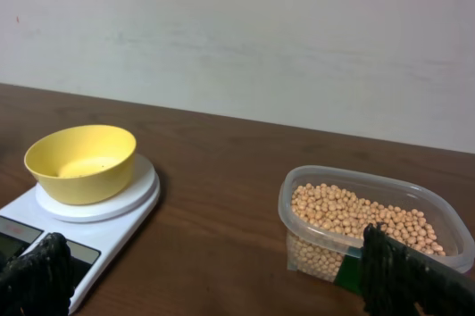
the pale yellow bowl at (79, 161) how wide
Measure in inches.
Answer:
4.4
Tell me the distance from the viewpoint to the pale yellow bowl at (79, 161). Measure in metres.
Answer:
0.368
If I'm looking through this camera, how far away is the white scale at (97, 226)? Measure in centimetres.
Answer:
30.7
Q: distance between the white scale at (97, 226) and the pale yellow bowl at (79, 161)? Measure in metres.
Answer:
0.103
